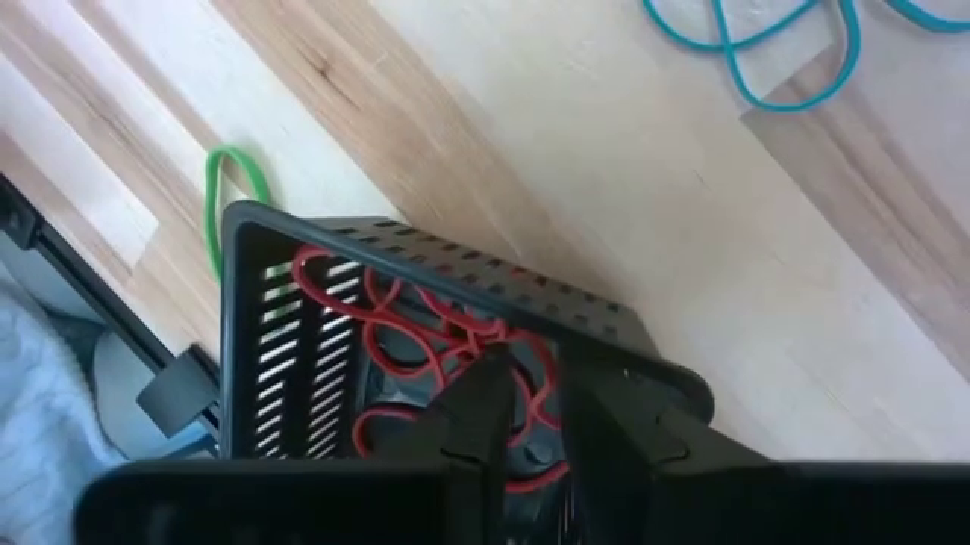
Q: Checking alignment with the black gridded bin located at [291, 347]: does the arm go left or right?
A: left
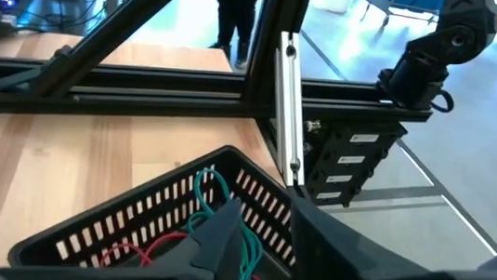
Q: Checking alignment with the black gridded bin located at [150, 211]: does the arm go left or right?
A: left
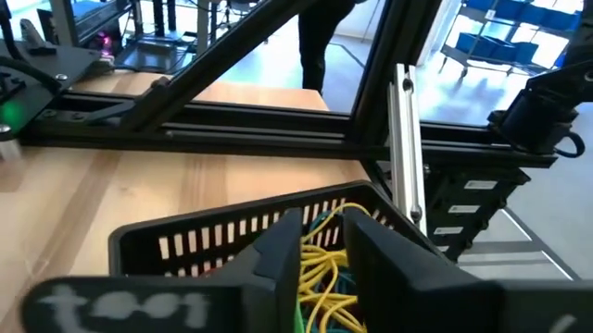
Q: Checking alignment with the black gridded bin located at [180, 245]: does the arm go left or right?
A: left
